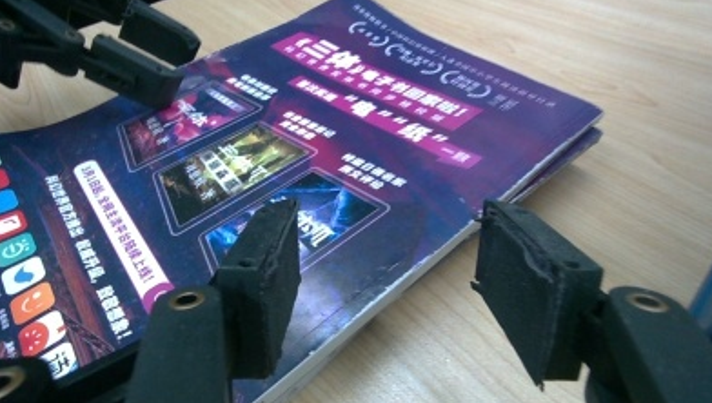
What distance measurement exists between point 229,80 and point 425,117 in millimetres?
113

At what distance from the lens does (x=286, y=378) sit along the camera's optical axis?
0.378ft

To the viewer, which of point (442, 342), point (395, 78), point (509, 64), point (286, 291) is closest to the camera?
point (286, 291)

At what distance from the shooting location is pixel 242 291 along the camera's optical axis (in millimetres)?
69

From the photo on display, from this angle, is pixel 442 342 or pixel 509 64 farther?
pixel 509 64

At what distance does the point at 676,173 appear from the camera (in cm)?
19.9

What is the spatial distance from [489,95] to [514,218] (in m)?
0.131

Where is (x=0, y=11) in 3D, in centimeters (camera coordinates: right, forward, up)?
(-14.7, 16.3, 7.9)

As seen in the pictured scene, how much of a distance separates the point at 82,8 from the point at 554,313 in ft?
0.864

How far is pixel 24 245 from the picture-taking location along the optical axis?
149mm

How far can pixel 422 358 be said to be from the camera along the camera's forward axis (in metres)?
0.145

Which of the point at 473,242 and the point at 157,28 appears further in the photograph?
the point at 157,28

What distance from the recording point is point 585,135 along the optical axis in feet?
0.615

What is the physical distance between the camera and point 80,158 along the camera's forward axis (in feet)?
0.598

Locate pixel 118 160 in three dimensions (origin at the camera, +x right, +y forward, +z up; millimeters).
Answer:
(-110, 181, 19)

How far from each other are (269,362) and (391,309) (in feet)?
0.302

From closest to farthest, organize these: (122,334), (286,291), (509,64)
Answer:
(286,291)
(122,334)
(509,64)

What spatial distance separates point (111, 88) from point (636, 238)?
10.03 inches

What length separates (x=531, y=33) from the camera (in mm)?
302

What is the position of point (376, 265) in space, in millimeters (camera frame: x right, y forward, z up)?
(7, 139, -23)

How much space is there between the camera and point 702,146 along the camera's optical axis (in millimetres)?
211

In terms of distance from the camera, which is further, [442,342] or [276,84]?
[276,84]

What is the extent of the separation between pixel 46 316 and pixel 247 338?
104 mm
